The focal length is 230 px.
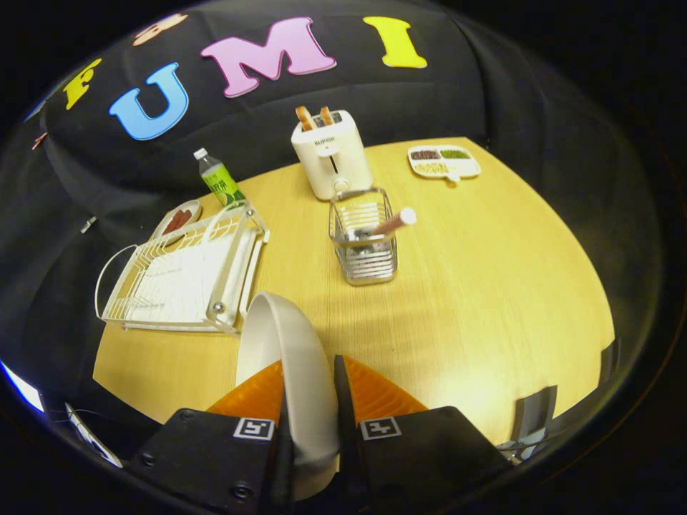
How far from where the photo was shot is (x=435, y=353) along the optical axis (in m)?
0.217

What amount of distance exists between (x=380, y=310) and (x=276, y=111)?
26.30 inches

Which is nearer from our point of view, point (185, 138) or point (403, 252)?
point (403, 252)

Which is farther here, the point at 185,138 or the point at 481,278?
the point at 185,138

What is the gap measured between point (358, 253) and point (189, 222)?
520mm

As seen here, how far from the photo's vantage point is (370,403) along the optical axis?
8.2cm

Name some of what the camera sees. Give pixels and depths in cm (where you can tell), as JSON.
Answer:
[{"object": "small oval dish", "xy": [178, 218], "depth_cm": 58.7}, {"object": "white wire dish rack", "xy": [182, 275]}, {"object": "white divided tray", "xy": [443, 162], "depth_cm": 42.1}, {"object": "white two-slot toaster", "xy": [332, 154], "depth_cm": 35.0}, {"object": "round white ceramic plate", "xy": [285, 357]}, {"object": "pale yellow wooden counter", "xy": [486, 301], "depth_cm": 23.9}]

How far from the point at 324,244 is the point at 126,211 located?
101.5cm

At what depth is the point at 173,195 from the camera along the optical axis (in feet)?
2.346

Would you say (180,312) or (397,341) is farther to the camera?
(180,312)

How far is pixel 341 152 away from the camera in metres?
0.364

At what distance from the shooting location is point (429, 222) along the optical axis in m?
0.348

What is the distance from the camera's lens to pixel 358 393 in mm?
90

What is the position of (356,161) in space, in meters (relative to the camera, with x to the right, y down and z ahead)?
(0.026, -0.195, 0.383)

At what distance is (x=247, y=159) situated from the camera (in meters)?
0.657

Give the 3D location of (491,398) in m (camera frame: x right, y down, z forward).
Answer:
(0.160, 0.161, 0.160)

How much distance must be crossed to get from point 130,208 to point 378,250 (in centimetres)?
108.9

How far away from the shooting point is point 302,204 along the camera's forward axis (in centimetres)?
47.2
